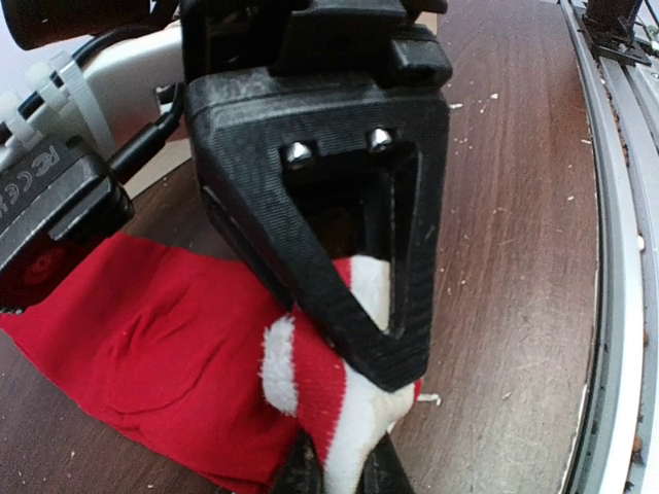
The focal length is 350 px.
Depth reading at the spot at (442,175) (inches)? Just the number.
3.3
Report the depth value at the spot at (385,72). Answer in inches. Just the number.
2.9
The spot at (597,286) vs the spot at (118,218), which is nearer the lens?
spot at (118,218)
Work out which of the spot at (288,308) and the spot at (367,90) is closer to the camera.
spot at (367,90)
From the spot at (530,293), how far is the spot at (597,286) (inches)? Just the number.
1.3
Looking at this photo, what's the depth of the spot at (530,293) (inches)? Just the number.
4.7
